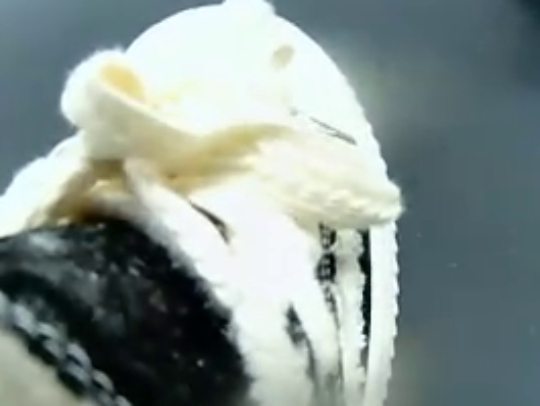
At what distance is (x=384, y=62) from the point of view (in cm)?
19.6

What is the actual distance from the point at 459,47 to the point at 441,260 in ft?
0.36

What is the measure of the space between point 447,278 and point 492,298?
25mm

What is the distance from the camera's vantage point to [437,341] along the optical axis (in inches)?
6.91

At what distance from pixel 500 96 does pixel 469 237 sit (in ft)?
0.25

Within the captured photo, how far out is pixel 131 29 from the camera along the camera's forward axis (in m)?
0.21

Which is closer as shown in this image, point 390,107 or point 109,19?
point 390,107

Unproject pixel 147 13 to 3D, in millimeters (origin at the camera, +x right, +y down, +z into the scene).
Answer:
(-69, -106, 212)

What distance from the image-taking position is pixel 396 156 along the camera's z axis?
18.9 centimetres

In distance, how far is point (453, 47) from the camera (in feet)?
0.64

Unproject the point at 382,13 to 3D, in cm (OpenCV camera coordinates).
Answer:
(5.0, -10.0, 20.0)

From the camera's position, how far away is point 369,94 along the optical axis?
0.637 feet

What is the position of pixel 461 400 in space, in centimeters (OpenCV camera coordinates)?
(8.9, 9.0, 17.0)

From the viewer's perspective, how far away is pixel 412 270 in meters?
0.18

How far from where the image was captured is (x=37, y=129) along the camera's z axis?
209 millimetres

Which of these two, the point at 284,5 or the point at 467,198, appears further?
the point at 284,5

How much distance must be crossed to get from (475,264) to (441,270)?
0.02m

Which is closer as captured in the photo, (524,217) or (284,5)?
(524,217)

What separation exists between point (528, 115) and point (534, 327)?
0.354 feet

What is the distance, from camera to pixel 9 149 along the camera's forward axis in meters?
0.21

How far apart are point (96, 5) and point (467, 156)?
0.715ft
